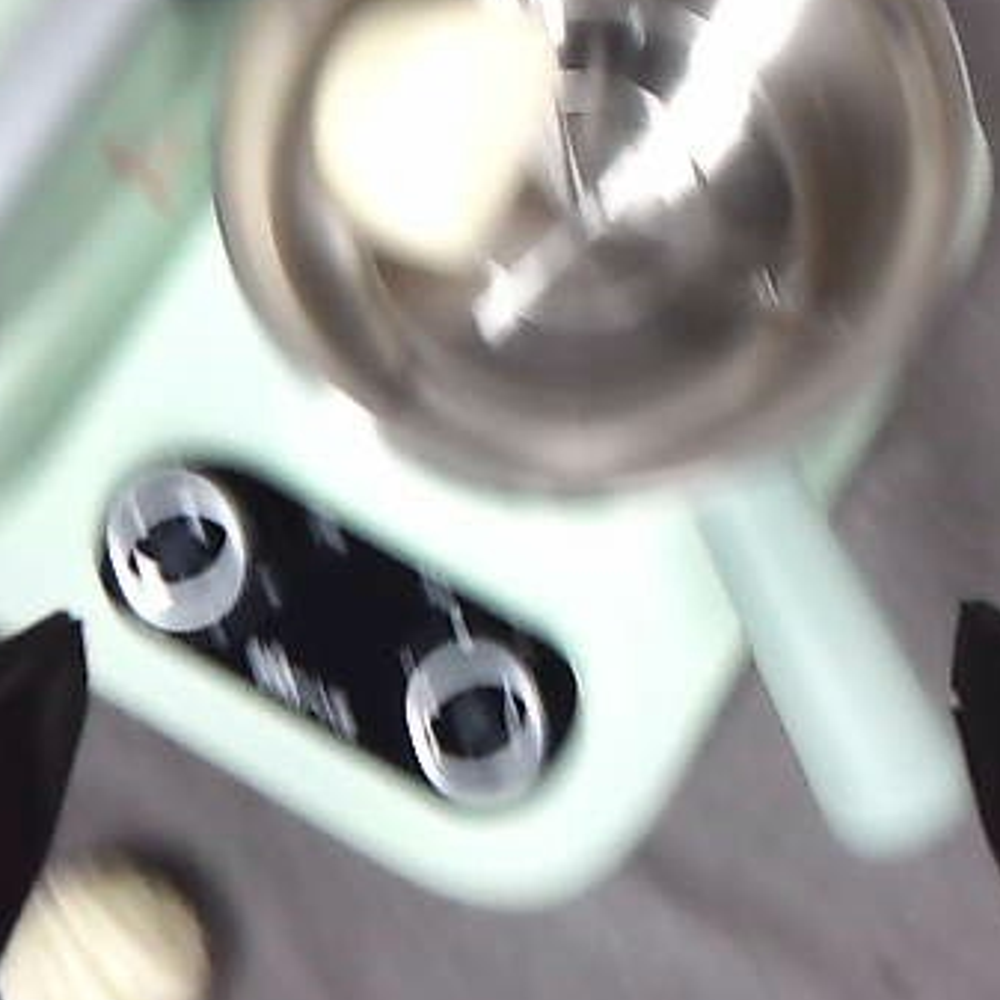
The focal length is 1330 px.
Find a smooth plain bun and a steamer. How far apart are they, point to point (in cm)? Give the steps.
Smooth plain bun: pixel (431, 123), depth ≈ 29.2 cm
Steamer: pixel (600, 129), depth ≈ 31.2 cm
Gap in the image plane ≈ 3.8 cm
Depth gap = 31.2 - 29.2 = 2.0 cm
Total distance = sqrt(gap in the image plane^2 + depth gap^2) = sqrt(3.8^2 + 2.0^2) = 4.3 cm
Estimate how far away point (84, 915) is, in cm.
36.3
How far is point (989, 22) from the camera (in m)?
0.423
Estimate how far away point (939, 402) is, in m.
0.406
